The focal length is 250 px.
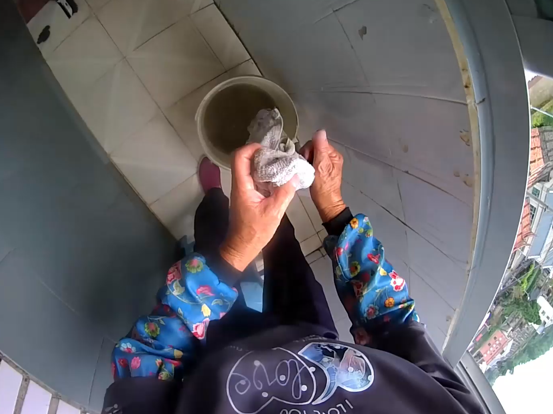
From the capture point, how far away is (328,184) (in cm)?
37.4

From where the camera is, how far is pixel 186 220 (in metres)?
1.044

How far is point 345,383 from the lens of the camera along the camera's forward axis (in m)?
0.188

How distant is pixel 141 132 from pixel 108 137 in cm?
14.5

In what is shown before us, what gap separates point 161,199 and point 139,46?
0.662 meters

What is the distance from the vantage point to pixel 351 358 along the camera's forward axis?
216mm

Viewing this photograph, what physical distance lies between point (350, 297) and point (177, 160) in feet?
2.778

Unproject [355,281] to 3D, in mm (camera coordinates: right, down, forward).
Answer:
(123, 112, 354)

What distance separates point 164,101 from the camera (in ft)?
2.674

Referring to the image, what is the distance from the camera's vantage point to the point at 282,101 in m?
0.664

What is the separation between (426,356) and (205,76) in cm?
99.6

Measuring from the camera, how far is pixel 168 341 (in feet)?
0.827

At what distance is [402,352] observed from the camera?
0.766 feet

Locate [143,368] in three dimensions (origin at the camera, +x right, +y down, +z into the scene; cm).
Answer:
(-14.0, 17.4, 19.5)

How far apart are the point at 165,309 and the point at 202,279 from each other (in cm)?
7.2

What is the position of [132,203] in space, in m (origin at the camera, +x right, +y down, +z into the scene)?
(-0.554, -0.020, 0.842)

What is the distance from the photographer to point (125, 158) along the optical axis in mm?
860
